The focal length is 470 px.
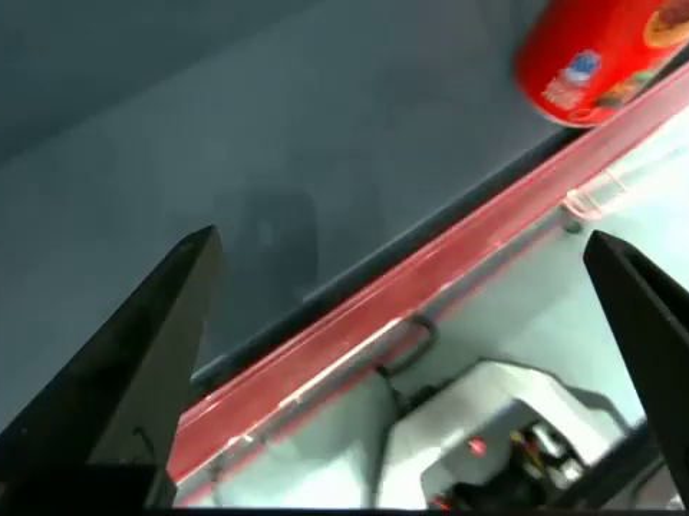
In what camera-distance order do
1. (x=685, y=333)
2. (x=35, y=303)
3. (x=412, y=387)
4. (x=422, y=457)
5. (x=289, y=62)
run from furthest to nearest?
(x=412, y=387) > (x=422, y=457) > (x=289, y=62) > (x=35, y=303) > (x=685, y=333)

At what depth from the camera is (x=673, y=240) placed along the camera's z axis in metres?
1.202

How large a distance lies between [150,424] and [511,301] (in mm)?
1200

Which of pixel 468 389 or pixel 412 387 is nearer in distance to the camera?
pixel 468 389

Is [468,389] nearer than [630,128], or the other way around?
[630,128]

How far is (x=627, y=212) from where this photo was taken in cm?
120.5

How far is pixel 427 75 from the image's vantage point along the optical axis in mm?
257

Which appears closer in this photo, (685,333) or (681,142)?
(685,333)

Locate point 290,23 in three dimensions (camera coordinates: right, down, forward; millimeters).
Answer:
(-29, -130, 265)

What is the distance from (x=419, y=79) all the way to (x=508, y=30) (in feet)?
0.211

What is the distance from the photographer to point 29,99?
0.809 feet

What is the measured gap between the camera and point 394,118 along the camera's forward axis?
0.249 m

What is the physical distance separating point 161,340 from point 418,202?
0.165m

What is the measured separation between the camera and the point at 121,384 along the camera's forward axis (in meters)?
0.081

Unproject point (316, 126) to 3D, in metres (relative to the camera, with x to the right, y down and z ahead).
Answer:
(-0.014, -0.068, 0.246)

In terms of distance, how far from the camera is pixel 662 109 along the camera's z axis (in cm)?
27.5

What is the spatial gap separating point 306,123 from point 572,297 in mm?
1157

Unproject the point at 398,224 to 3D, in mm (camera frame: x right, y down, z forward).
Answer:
(27, -16, 230)

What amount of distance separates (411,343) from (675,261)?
74.0cm

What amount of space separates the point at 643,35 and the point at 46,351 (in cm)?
28.9

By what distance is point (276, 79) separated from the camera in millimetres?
254

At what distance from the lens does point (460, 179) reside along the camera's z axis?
0.780 feet

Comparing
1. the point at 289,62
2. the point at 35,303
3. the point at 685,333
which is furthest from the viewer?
the point at 289,62
